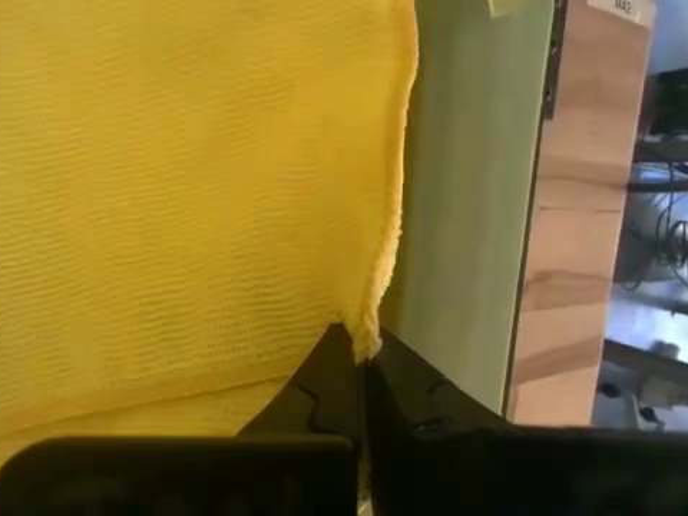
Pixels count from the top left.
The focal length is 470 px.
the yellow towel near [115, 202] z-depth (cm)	13
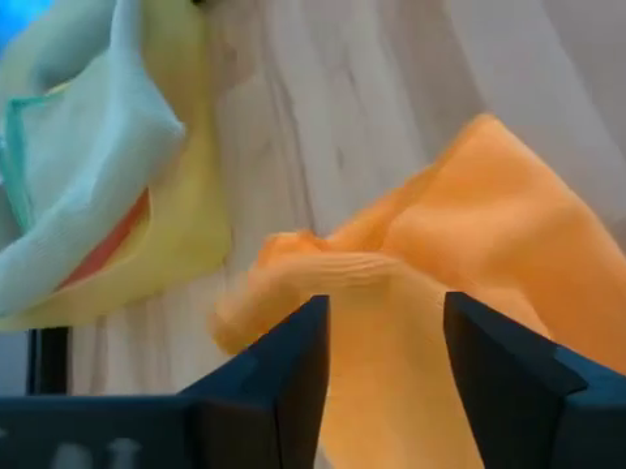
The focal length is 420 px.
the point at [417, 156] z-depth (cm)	23
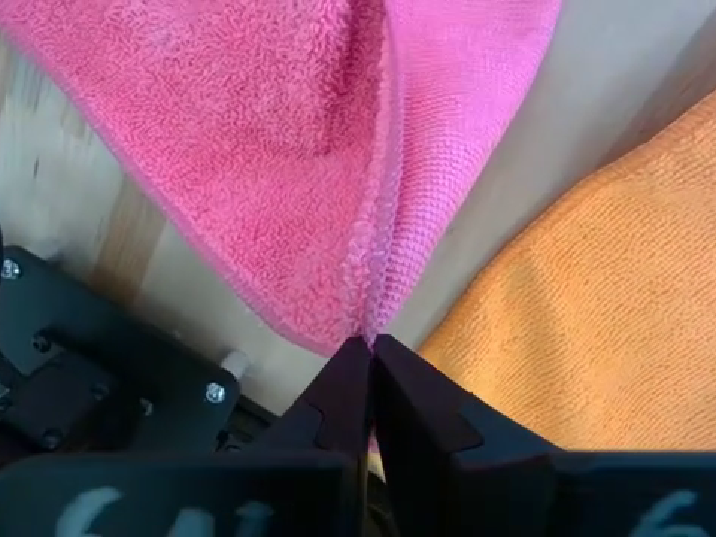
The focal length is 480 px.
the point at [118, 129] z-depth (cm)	17
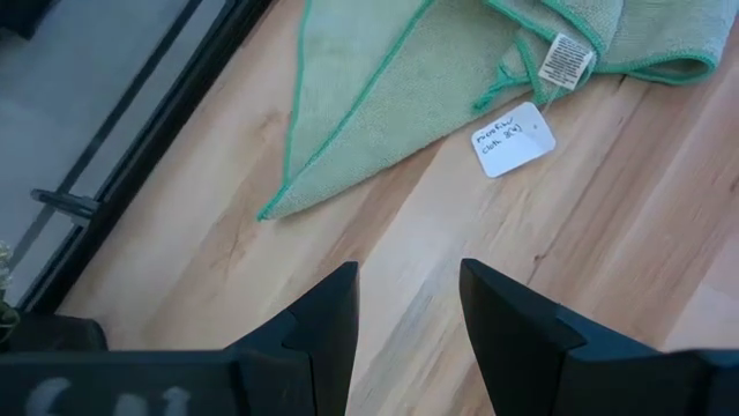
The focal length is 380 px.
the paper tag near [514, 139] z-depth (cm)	26
